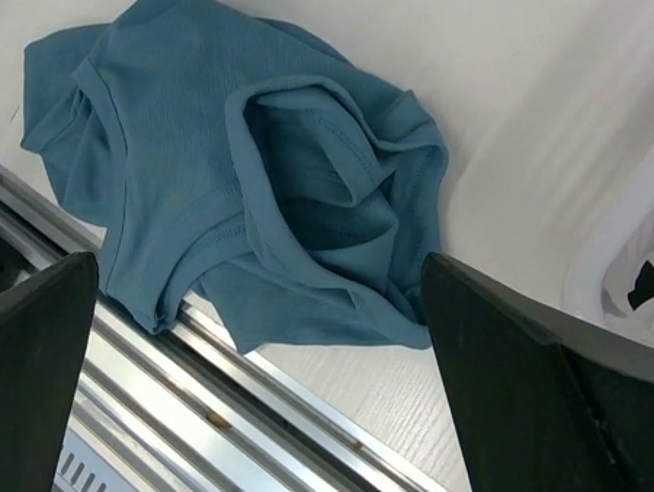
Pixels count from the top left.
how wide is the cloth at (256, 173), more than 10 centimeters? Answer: Yep.
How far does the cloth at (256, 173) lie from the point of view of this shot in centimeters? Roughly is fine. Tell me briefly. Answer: 31 centimeters.
